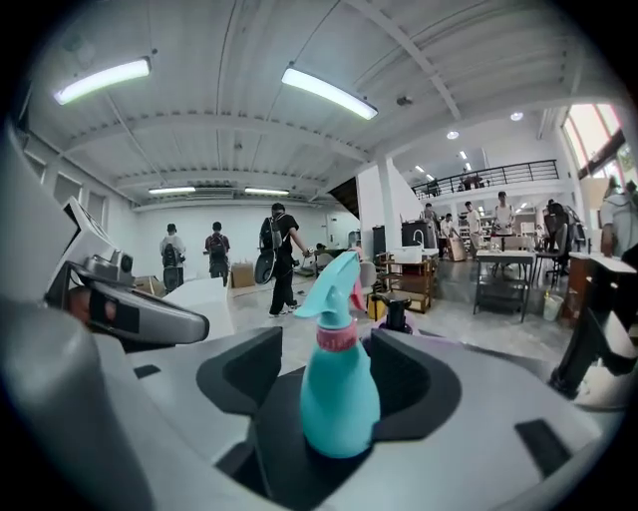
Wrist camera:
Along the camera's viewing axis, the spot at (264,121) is 173.7 centimetres out.
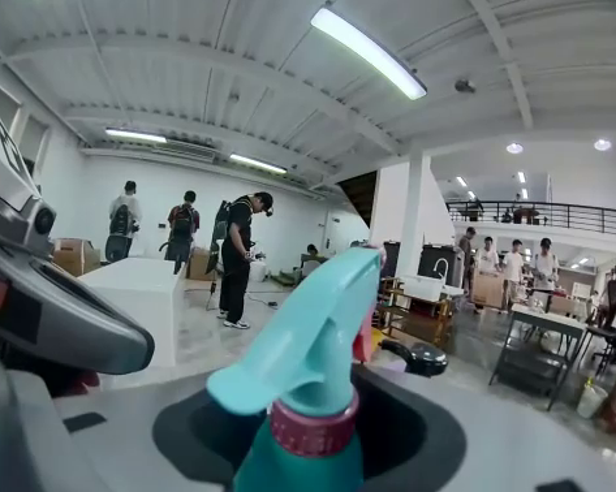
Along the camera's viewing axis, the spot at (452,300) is 177.0 centimetres out.
